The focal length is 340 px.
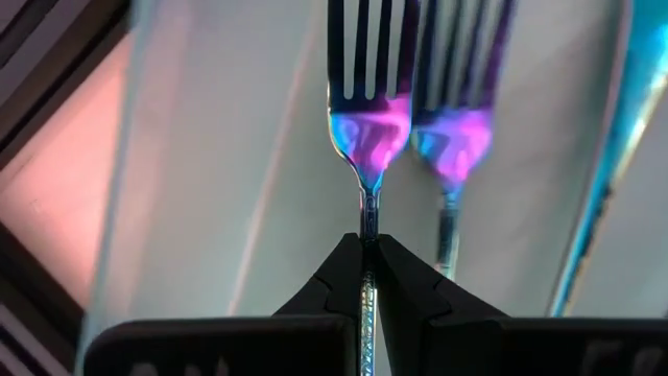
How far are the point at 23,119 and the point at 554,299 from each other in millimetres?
193

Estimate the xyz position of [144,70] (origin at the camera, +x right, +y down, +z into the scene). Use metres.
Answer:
(-0.065, -0.041, 0.113)

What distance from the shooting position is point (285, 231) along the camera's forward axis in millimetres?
119

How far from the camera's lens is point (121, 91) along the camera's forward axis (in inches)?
4.55

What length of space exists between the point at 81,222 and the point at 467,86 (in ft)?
0.48

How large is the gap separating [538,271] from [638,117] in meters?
0.05

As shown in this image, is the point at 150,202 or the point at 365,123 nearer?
the point at 365,123

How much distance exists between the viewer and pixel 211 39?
4.25 inches

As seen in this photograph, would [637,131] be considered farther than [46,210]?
No

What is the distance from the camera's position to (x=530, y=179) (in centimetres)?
10.5

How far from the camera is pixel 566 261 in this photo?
10.9 centimetres

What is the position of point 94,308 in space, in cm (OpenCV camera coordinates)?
(-10.1, 4.9, 13.9)

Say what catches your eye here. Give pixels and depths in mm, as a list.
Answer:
- blue fork (365, 125): 93 mm

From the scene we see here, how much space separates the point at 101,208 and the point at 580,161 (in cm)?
16.7

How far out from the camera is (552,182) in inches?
4.10

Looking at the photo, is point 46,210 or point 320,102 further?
point 46,210

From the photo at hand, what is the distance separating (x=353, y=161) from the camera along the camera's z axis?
9.5 cm

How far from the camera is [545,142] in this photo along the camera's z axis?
102 mm
